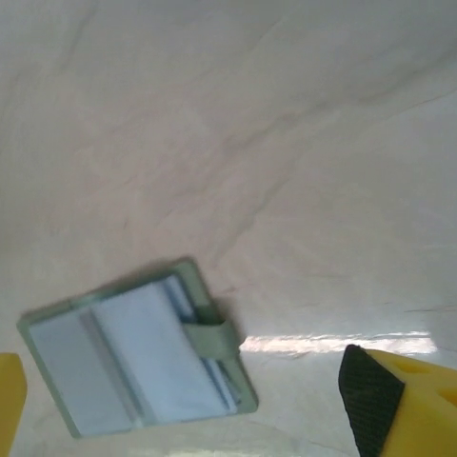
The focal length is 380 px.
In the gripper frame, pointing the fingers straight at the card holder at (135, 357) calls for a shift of 3 centimeters to the left and 11 centimeters down.
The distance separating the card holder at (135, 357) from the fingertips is 16 centimeters.
